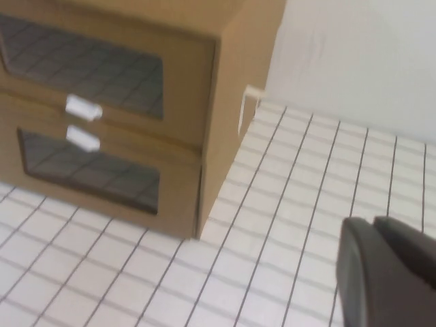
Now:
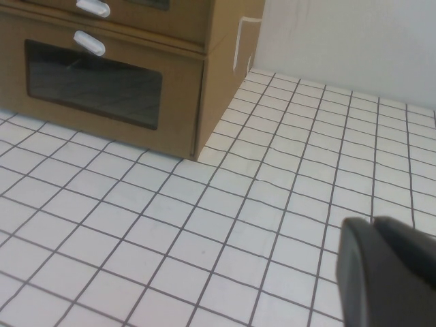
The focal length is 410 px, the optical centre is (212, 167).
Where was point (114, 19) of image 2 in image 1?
[106, 118]
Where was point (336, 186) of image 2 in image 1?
hidden
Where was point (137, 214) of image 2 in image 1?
[136, 320]
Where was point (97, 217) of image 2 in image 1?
[96, 326]
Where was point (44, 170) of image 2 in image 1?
[45, 263]
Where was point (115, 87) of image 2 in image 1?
[113, 174]
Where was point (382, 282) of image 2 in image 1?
on the gripper
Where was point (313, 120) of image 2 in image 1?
[323, 174]
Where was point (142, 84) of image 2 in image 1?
[139, 176]
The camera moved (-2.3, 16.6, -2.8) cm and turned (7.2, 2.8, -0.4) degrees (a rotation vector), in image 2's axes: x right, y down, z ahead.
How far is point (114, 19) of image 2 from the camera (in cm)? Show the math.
Match in image 1: (106, 118)
Lens distortion: small
Corrected for the turn = (106, 118) rotated by (-7.2, -2.8, 0.4) degrees = (85, 169)
Shift in y = 169 - 19 = 150 px
Pixels from centre = 169 - 167 = 2 px
Depth = (focal length * move down - pixels from centre * move ahead) / shift = (410 * 16.6 - 2 * (-2.8)) / 150 = (6806 - (-5.6)) / 150 = 6811.6 / 150 = 45.4 cm
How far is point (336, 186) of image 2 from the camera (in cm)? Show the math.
Match in image 1: hidden, so can't triangulate
Estimated depth ~ 52.5 cm
